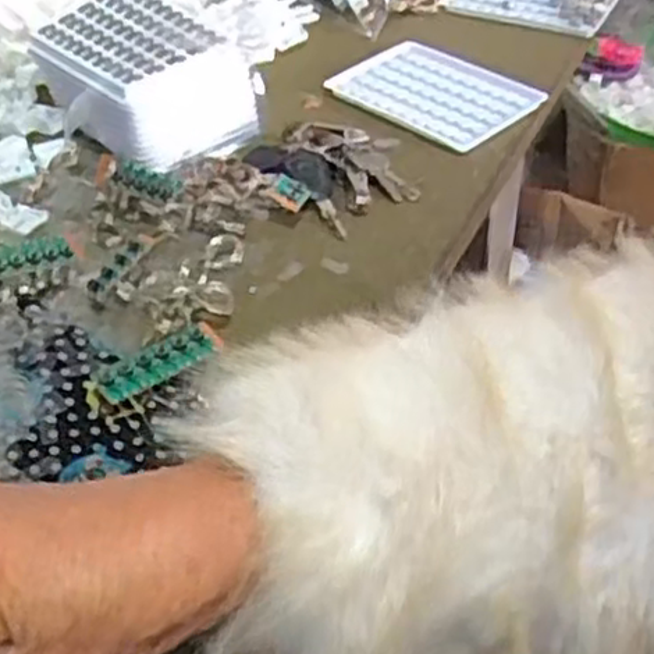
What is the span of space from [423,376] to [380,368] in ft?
0.05

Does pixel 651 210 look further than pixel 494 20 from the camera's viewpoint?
Yes

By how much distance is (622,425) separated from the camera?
30.6 centimetres

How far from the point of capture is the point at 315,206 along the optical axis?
54.5cm

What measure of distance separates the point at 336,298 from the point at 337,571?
0.25 meters

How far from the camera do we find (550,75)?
0.76m

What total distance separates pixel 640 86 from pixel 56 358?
1.14 m

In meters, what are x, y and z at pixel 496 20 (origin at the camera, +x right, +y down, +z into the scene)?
(0.133, -0.242, 0.726)

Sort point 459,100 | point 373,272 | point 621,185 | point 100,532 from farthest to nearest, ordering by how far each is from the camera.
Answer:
point 621,185
point 459,100
point 373,272
point 100,532

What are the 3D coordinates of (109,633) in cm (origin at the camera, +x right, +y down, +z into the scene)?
(-6.1, 8.5, 26.4)

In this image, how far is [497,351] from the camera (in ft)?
1.02

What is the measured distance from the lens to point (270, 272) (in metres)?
0.51

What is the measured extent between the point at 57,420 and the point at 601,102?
3.624 ft

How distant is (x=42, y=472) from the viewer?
41.2 centimetres

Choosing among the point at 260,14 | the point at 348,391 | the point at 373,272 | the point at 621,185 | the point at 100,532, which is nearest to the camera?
the point at 100,532

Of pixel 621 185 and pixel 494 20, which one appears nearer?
pixel 494 20

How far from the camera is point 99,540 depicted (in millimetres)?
266

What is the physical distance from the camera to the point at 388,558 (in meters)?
0.28

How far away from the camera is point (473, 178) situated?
573mm

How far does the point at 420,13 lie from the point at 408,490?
21.52 inches

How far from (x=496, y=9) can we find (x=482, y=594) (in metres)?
0.56

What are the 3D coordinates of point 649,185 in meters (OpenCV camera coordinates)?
(0.438, -0.193, 1.275)

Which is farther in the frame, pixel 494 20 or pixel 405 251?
pixel 494 20
